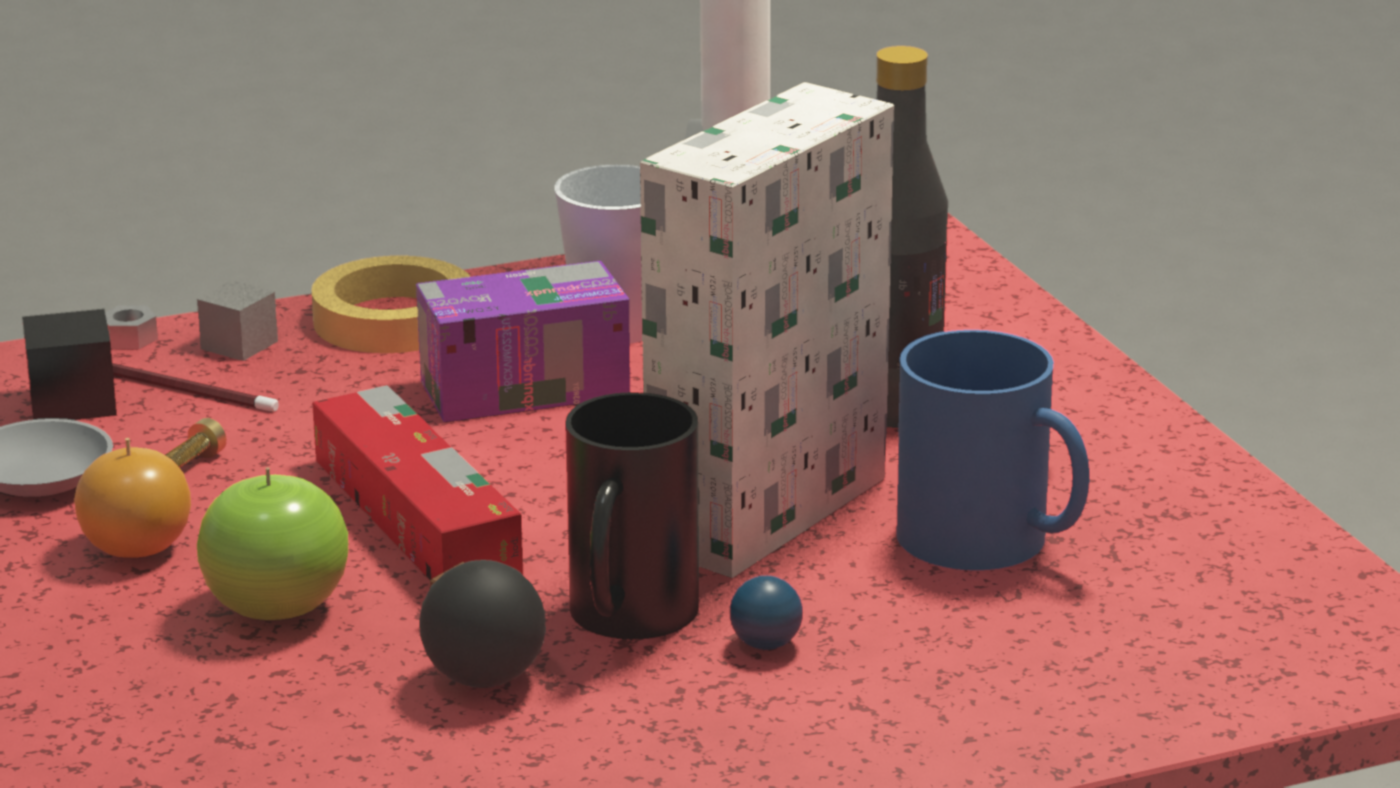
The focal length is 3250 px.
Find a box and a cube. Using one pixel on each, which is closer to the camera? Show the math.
Box: at (773, 311), depth ≈ 178.3 cm
Cube: at (237, 320), depth ≈ 207.6 cm
Depths: 178.3 < 207.6
Answer: box
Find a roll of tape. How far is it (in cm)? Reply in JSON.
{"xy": [372, 285], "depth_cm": 217.1}
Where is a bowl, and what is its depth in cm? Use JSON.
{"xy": [48, 455], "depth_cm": 195.5}
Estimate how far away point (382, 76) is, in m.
4.704
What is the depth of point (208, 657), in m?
1.743
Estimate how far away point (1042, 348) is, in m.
1.834
